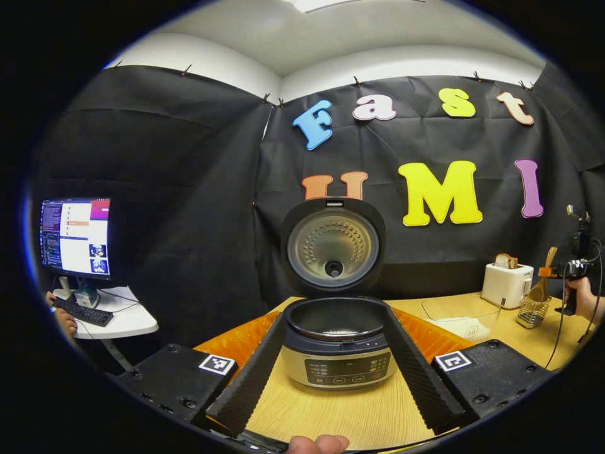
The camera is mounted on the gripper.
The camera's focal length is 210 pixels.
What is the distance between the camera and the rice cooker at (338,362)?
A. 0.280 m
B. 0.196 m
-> B.
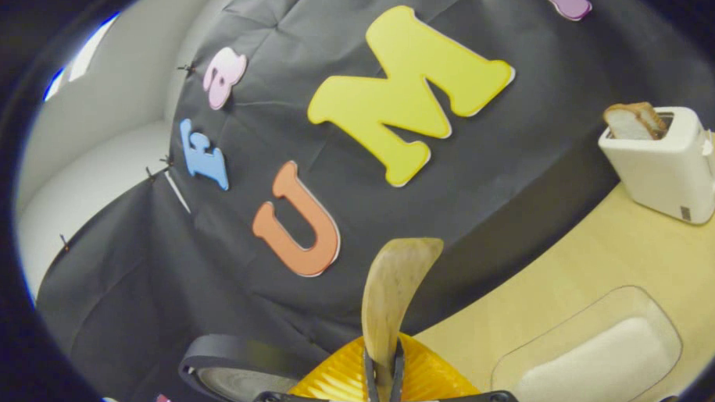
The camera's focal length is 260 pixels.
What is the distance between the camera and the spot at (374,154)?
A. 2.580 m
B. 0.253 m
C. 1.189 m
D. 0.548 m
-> D.
